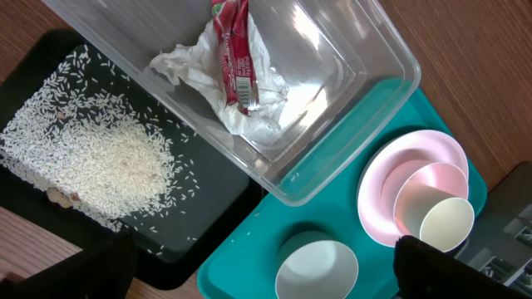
The gripper needs to line up with the black tray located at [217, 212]; what side-to-side move does that take?
67 mm left

Am I to the right of the red wrapper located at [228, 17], meaning I should slide left?
yes

In this camera frame, is the red wrapper above or below where the gripper is pointing, i.e. should it move up or down?
up

What forward distance along the gripper's pointing direction separates the fingertips from the black tray?
217 mm

How far ahead of your fingertips is the red wrapper, counting only the way the gripper faces?
225 mm

